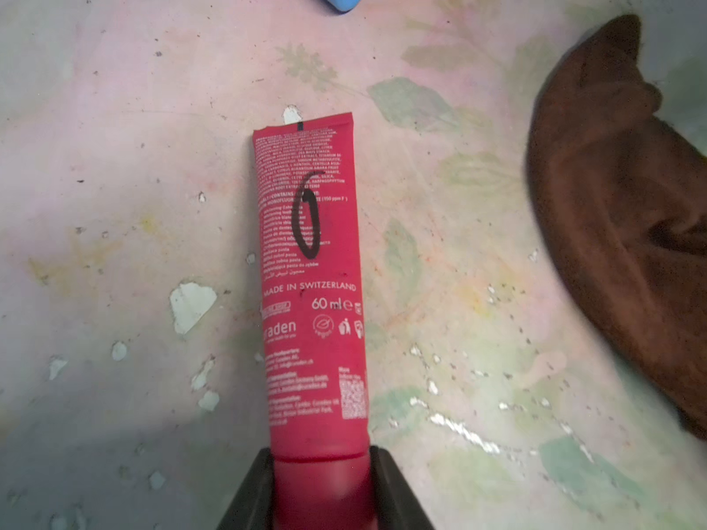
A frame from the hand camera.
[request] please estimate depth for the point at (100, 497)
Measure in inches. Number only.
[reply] 3.6
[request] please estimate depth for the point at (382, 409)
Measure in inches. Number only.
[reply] 4.7
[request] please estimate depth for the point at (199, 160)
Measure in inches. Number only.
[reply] 5.2
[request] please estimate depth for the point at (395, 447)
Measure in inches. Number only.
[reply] 4.6
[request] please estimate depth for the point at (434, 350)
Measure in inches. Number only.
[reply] 5.2
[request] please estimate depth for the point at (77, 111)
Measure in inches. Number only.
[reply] 5.1
